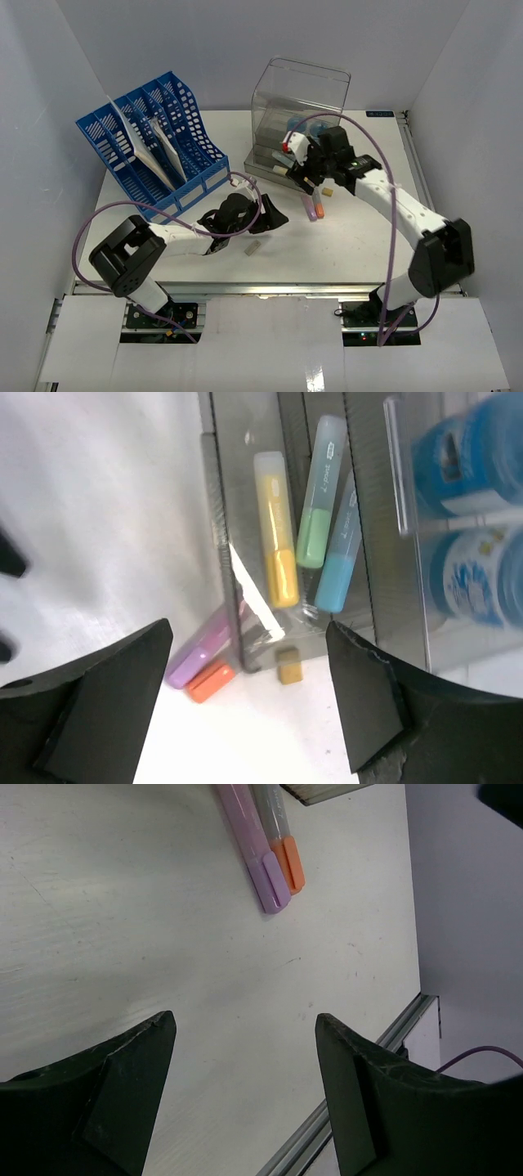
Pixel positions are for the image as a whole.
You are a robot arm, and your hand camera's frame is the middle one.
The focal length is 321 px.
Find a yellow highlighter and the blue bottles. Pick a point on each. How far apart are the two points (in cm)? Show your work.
Yellow highlighter: pixel (277, 531), depth ≈ 24.2 cm
Blue bottles: pixel (466, 450), depth ≈ 16.9 cm
Difference in the image plane ≈ 10.3 cm
Depth difference = 24.2 − 16.9 = 7.3 cm
Total distance = √(difference in the image plane² + depth difference²) = √(10.3² + 7.3²) = 12.6 cm
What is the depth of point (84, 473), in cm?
26.8
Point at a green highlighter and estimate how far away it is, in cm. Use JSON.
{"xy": [315, 498], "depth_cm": 24.6}
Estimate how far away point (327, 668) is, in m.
0.346
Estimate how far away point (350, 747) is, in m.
0.111
